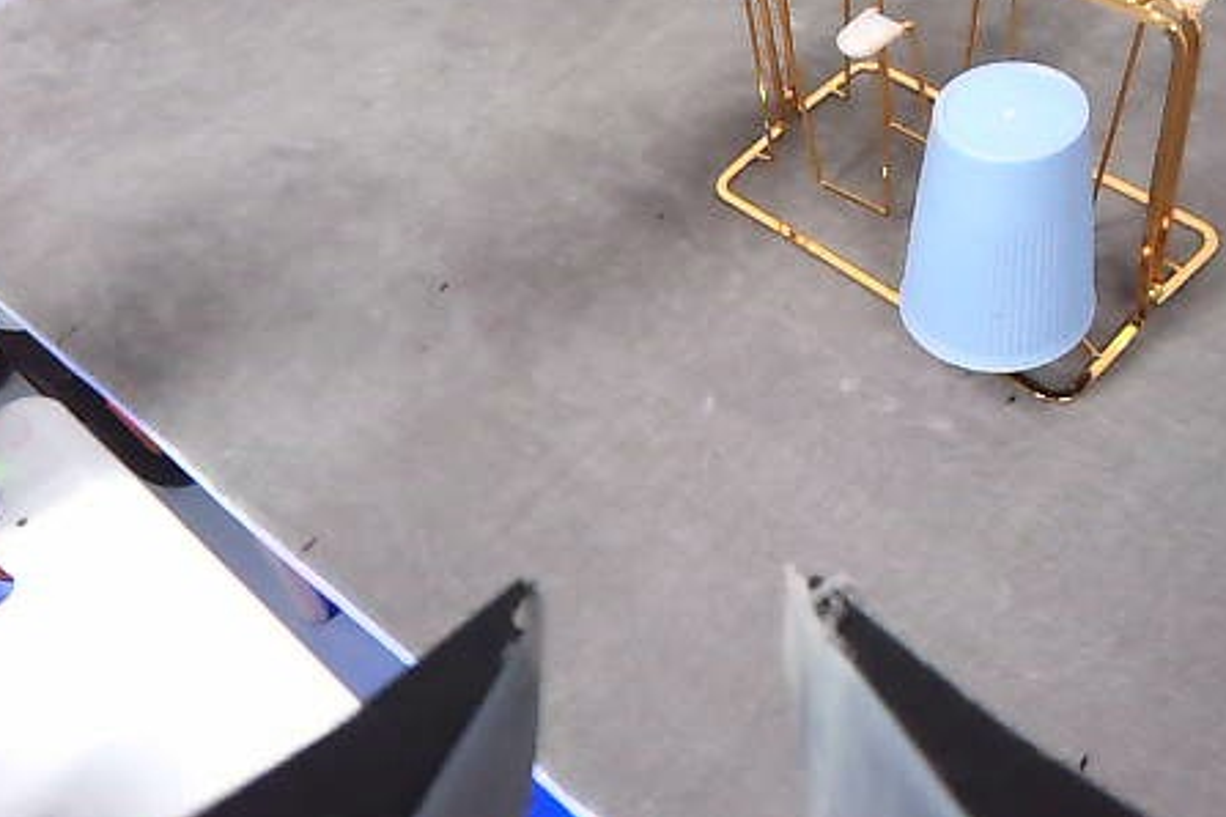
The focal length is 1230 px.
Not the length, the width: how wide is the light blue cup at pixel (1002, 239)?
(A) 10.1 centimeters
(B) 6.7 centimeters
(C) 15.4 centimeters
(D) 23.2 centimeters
B
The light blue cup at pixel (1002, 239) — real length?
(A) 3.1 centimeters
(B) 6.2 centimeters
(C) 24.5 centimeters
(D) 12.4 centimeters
D
